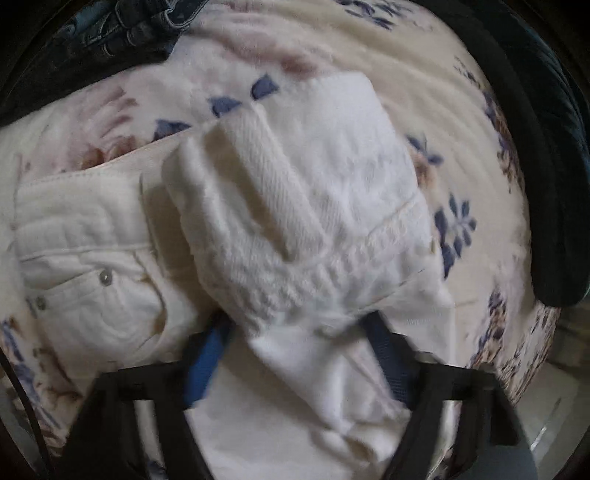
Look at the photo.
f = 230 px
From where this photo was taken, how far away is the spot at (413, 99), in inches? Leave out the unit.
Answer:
6.8
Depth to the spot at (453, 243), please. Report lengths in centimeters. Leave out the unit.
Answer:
19.7
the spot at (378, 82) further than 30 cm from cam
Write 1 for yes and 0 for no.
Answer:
0
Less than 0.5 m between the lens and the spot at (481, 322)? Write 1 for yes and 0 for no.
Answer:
1
